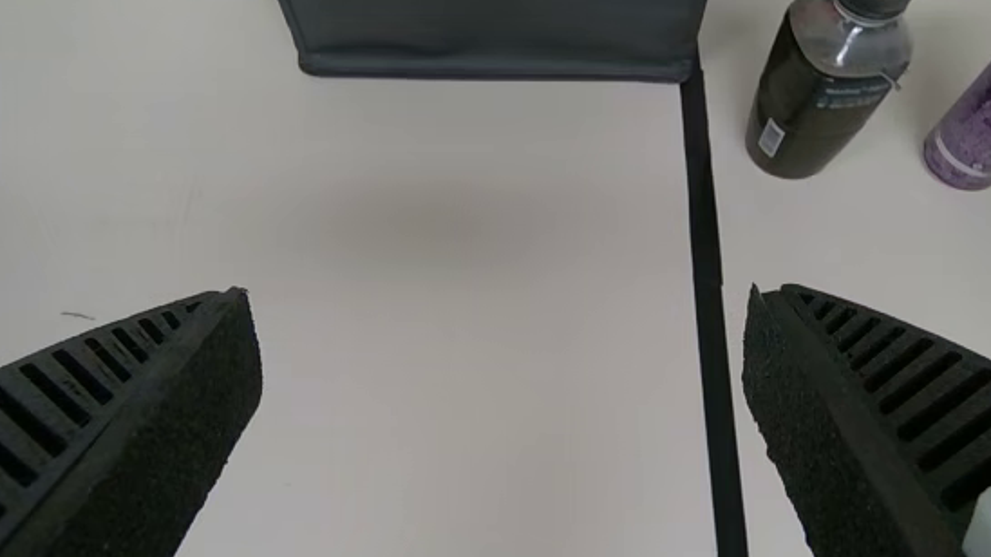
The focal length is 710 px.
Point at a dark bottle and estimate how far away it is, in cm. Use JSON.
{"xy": [843, 46], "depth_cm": 39.2}
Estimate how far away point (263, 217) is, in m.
0.494
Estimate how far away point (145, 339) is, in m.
0.094
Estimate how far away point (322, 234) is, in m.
0.489
